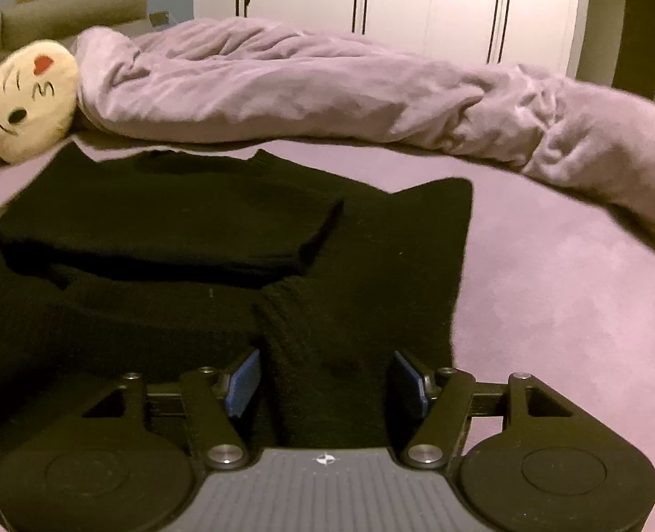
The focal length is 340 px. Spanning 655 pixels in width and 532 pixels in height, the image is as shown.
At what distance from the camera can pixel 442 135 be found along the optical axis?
17.33 inches

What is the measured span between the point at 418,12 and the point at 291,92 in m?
1.705

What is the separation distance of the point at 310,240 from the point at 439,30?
77.78 inches

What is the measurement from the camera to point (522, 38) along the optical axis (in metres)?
1.346

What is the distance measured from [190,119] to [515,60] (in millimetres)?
1880

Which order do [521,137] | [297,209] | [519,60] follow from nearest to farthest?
[297,209], [521,137], [519,60]

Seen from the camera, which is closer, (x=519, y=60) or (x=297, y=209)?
(x=297, y=209)

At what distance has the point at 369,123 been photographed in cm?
43.9

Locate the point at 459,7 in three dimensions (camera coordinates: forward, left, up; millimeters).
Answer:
(1382, -739, 1464)

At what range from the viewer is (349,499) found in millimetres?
45

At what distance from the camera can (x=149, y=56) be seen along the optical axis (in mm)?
543

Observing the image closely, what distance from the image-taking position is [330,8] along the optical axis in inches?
63.85

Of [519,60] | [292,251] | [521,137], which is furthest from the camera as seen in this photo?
[519,60]

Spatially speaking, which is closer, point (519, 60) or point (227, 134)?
point (227, 134)

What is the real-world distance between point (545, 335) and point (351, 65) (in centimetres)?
43.4

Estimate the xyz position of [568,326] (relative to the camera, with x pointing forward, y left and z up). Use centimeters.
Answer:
(21.0, -18.5, -4.5)

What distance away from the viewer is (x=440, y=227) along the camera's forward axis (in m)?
0.203

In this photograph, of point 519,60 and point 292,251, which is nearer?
point 292,251

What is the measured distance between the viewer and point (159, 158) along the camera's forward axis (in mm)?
371

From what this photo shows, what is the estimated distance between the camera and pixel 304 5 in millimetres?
1647

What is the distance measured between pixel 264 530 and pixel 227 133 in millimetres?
503

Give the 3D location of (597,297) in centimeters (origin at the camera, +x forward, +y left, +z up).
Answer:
(23.4, -24.5, -2.6)

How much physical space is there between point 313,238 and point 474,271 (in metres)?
0.136
